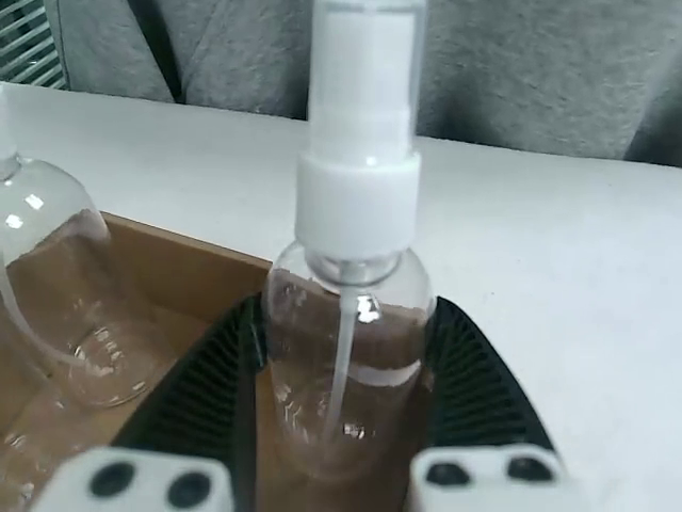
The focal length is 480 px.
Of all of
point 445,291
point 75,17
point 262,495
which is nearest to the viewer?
point 262,495

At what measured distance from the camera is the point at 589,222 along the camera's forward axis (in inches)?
10.84

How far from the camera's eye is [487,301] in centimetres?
23.5

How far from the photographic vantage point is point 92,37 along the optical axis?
34.8 cm

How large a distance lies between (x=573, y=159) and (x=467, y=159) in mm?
69

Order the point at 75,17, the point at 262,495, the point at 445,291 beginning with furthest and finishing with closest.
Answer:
the point at 75,17 → the point at 445,291 → the point at 262,495

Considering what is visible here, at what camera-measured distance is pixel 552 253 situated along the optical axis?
25.9 centimetres

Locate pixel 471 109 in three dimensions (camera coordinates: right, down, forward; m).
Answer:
(0.077, -0.095, 0.311)

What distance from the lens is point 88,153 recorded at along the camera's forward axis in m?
0.326

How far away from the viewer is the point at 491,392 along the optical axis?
9.7cm

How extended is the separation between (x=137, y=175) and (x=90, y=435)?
17.9 cm

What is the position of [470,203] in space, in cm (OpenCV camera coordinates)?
(7.1, -3.2, 28.9)

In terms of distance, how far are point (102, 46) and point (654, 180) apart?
388 millimetres

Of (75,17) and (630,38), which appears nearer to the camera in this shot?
(630,38)

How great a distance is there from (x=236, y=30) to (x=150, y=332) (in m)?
0.212

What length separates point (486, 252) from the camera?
26.0 centimetres

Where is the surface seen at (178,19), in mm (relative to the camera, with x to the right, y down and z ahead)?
(-118, -159, 325)

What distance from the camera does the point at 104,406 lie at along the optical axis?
0.620ft

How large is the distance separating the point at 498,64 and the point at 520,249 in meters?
0.111

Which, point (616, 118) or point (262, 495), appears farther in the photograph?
point (616, 118)

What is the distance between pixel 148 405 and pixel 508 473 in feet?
0.209

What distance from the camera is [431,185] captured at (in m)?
0.300

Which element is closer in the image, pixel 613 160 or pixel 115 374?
pixel 115 374
